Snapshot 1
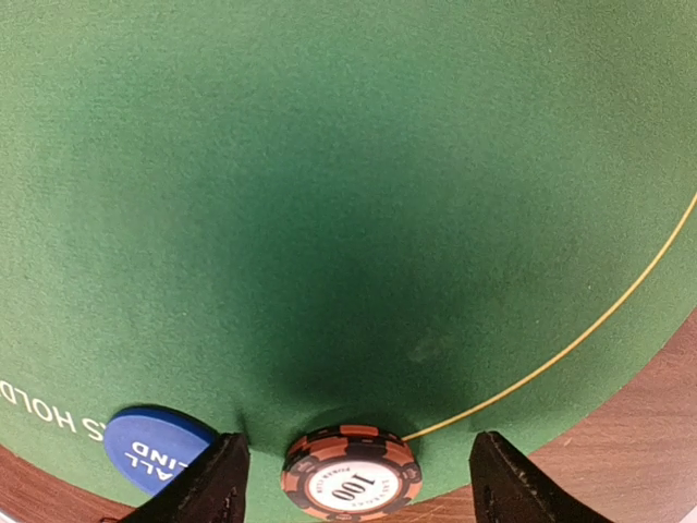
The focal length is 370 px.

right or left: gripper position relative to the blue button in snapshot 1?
right
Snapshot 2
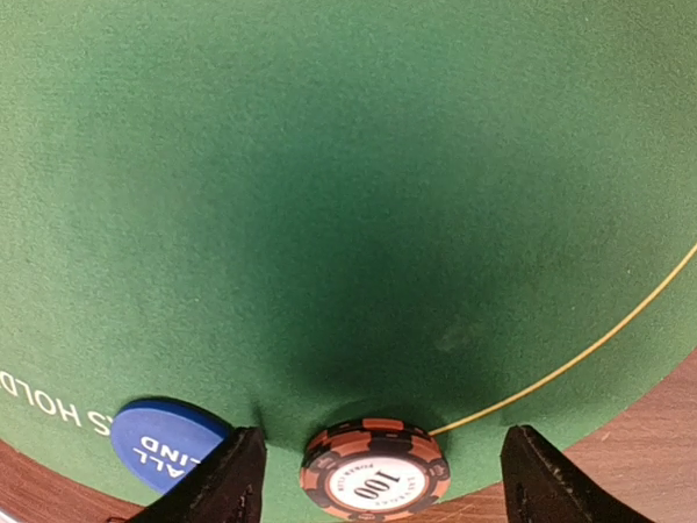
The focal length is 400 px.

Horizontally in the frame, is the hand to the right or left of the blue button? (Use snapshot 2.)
right
